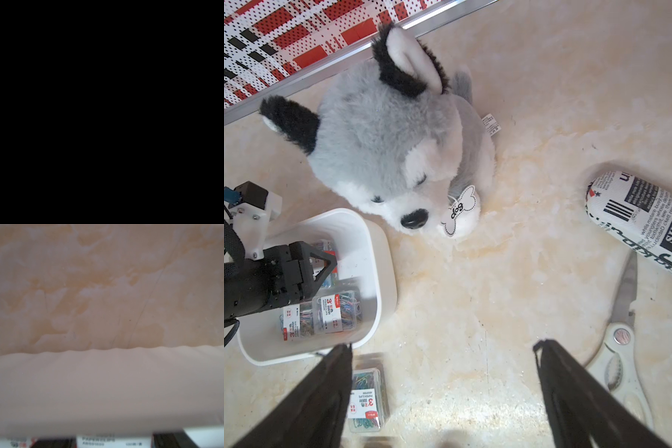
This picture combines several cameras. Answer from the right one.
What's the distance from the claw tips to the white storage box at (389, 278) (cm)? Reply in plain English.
I'd put it at 25.6 cm.
